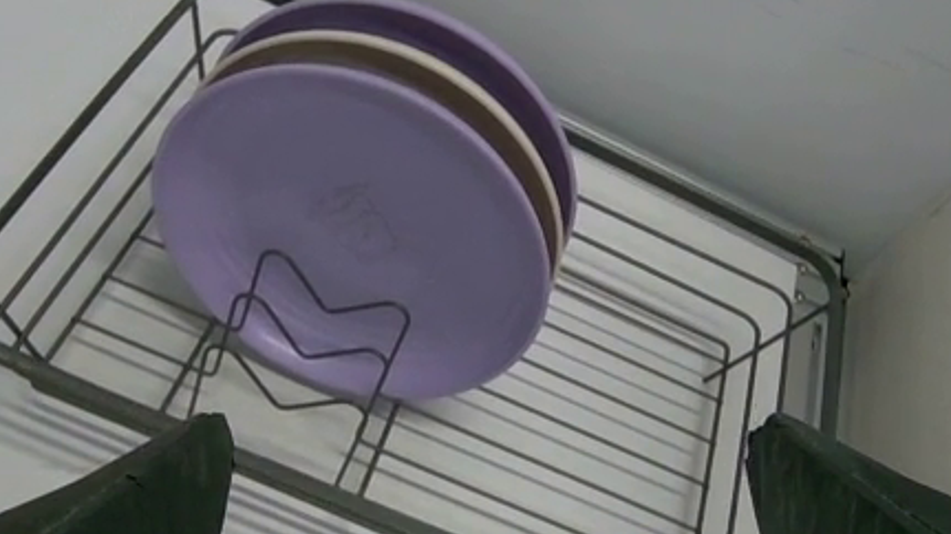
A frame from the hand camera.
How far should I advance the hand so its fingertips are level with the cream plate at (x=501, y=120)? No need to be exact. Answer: 219 mm
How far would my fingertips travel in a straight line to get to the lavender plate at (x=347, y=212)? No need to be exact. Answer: 276 mm
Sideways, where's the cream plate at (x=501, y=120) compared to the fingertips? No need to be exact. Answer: 3 mm to the right
